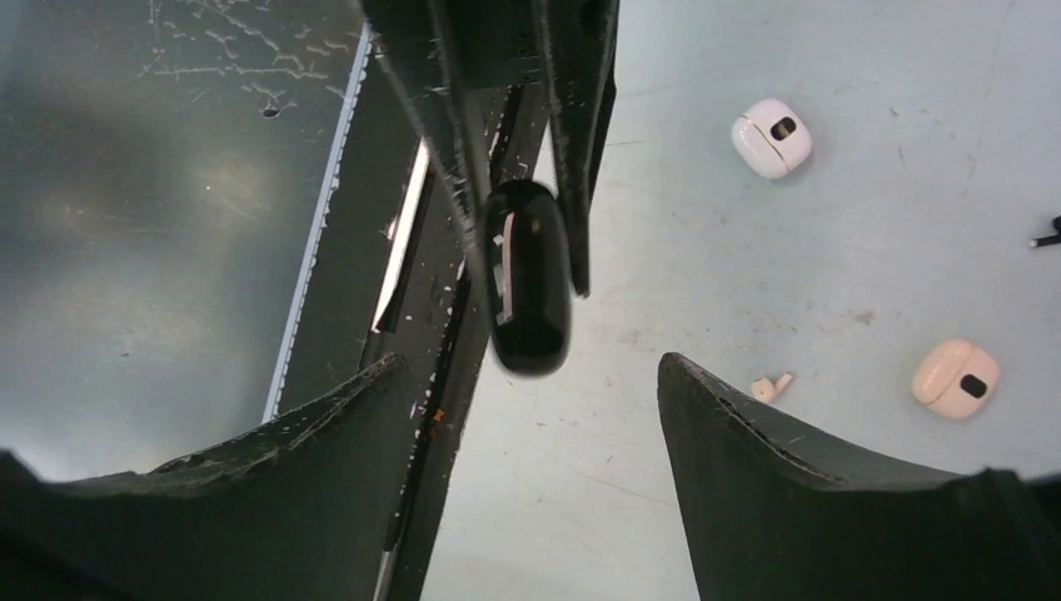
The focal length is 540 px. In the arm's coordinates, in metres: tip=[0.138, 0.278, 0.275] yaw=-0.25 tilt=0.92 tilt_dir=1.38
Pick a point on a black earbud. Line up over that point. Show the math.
Black earbud: pixel (528, 256)
Where the gripper would land: (532, 365)
Gap right in the image ≈ 0.001 m
Gap up in the image ≈ 0.028 m
Image right, in the arm's axes = (cos(yaw), sin(yaw)) = (cos(-0.25), sin(-0.25)) = (0.969, -0.247)
Image up, in the arm's axes = (-sin(yaw), cos(yaw)) = (0.247, 0.969)
Move = gap right · image right + gap up · image up = 0.001 · (0.969, -0.247) + 0.028 · (0.247, 0.969) = (0.008, 0.027) m
New position = tip + move = (0.138, 0.278) + (0.008, 0.027) = (0.146, 0.305) m
Distance to move = √(0.008² + 0.027²) = 0.028 m
Already lined up (within 0.02 m)? 0.028 ≥ 0.02, so no
